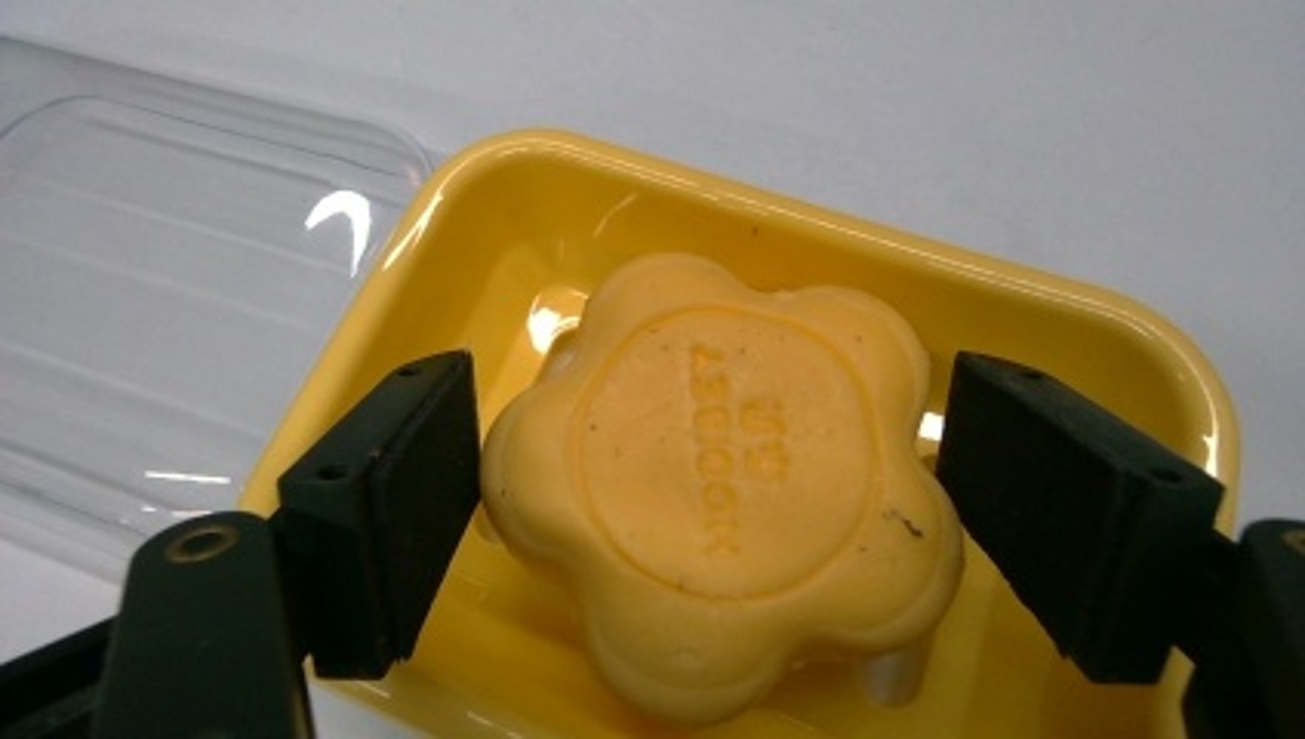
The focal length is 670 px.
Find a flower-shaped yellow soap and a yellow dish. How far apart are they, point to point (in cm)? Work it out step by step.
Flower-shaped yellow soap: at (709, 481), depth ≈ 8.1 cm
Yellow dish: at (540, 207), depth ≈ 12.3 cm
Offset across the image ≈ 5.1 cm
Depth offset = 12.3 - 8.1 = 4.2 cm
Distance = √(offset across the image² + depth offset²) = √(5.1² + 4.2²) = 6.6 cm
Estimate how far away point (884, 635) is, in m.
0.08
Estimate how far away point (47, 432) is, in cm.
14.0
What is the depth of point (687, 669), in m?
0.08
